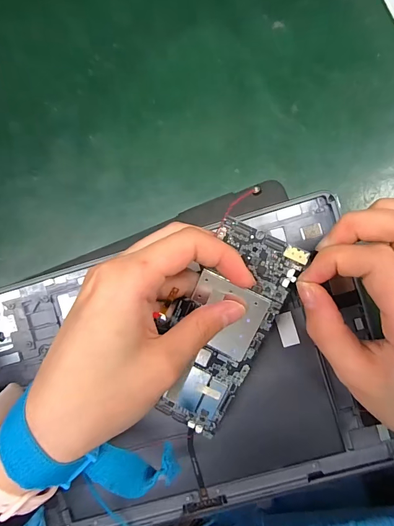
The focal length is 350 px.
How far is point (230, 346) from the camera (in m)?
0.186
